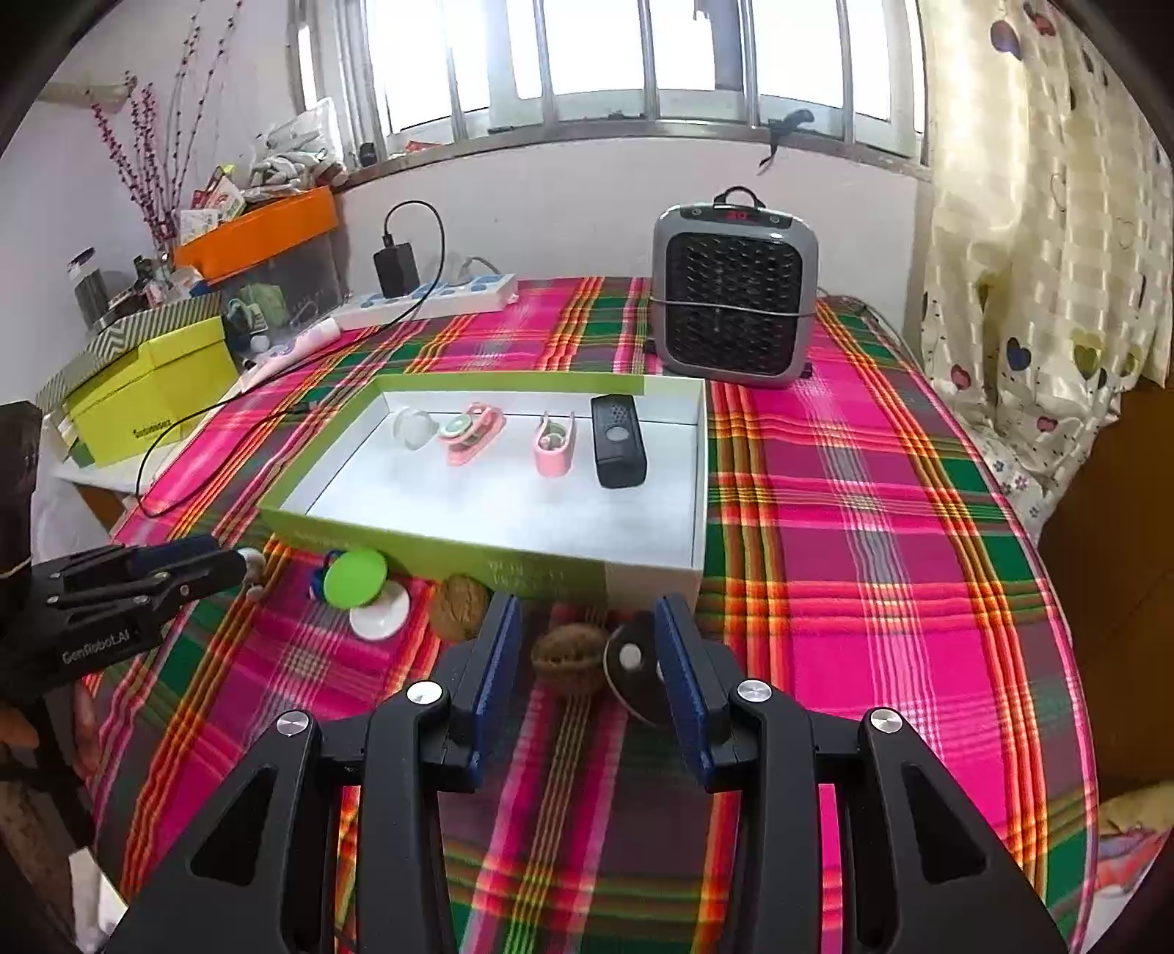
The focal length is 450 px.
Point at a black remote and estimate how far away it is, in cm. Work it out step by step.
Location: (621, 465)
Edge pixels: (594, 443), (641, 438)
Size in pixels = √((641 − 594)² + (443 − 438)²) = 47 px
Real size ≈ 2.6 cm
Distance from the camera = focal length × real size ÷ size in pixels = 450 × 2.6 ÷ 47 = 24.9 cm
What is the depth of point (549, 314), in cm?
46.0
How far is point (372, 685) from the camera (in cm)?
17.2
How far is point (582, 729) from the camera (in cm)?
15.7
